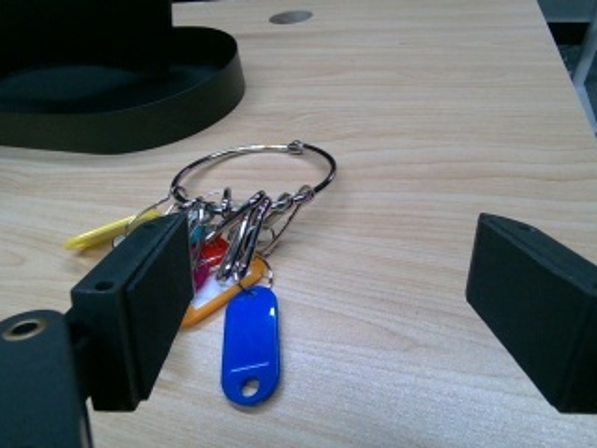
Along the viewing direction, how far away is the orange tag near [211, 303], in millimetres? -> 165 millimetres
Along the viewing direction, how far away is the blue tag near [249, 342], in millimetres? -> 148 millimetres
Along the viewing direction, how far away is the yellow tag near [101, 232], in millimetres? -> 191 millimetres
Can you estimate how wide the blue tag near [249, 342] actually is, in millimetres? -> 22 millimetres
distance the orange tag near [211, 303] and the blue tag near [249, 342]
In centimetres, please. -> 2.6 centimetres
